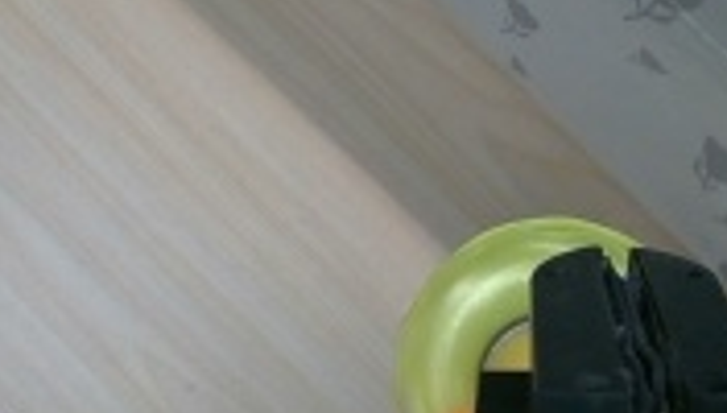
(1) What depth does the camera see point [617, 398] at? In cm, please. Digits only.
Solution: 7.8
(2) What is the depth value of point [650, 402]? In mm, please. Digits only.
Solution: 85
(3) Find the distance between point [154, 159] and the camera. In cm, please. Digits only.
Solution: 43.5
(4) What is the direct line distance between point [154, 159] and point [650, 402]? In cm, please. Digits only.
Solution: 37.2
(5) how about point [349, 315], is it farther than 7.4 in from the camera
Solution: yes
